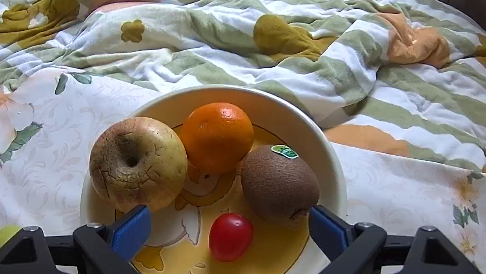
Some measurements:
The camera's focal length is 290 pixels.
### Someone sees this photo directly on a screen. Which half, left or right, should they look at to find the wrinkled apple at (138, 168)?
left

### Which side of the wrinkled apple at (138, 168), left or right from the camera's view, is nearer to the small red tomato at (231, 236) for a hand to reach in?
right

